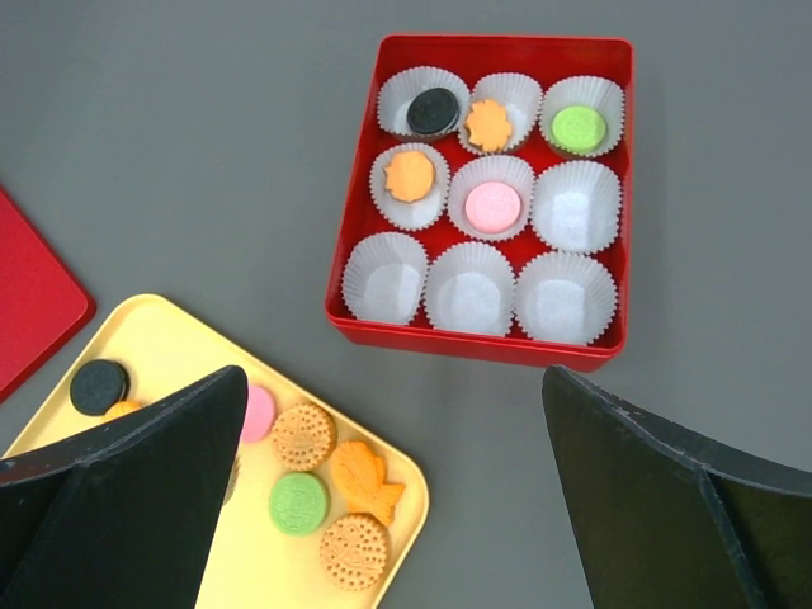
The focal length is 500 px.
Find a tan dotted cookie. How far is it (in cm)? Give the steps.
Pixel: (353, 552)
Edges: (320, 552), (387, 552)
Apparent span = 387 - 320 = 67 px
Physical span ≈ 4.7 cm
Depth = focal length · physical span / apparent span = 500 · 4.7 / 67 = 35.1 cm
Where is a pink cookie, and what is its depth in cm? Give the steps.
Pixel: (491, 203)
Edges: (464, 208), (520, 208)
Apparent span = 520 - 464 = 56 px
Physical span ≈ 4.5 cm
Depth = focal length · physical span / apparent span = 500 · 4.5 / 56 = 40.2 cm
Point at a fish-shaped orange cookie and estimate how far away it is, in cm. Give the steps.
Pixel: (359, 472)
Edges: (336, 450), (392, 516)
Apparent span = √((392 - 336)² + (516 - 450)²) = 87 px
Physical span ≈ 6.0 cm
Depth = focal length · physical span / apparent span = 500 · 6.0 / 87 = 34.5 cm
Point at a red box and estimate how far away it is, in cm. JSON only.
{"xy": [546, 57], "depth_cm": 40.8}
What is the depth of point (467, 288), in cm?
39.0
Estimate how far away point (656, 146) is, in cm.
40.9
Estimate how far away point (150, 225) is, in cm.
45.3
